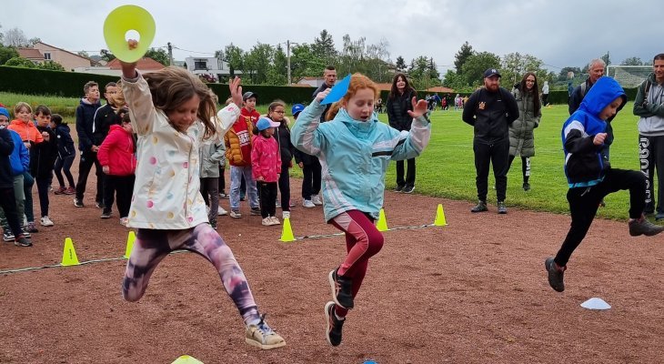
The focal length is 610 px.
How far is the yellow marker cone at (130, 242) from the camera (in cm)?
763.3
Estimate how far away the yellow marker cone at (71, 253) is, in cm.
729.3
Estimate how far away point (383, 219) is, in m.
9.17
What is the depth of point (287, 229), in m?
8.51
